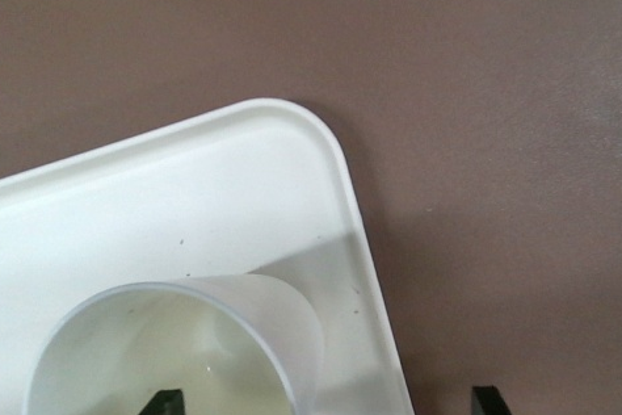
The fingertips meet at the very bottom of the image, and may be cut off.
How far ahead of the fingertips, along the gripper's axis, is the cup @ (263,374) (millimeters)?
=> ~46 mm
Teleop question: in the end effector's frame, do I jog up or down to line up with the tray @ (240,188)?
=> up
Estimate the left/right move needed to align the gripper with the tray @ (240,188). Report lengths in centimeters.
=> 3.9 cm to the left
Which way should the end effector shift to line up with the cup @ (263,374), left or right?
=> left
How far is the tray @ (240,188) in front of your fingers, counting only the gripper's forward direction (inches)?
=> ~2.1 in
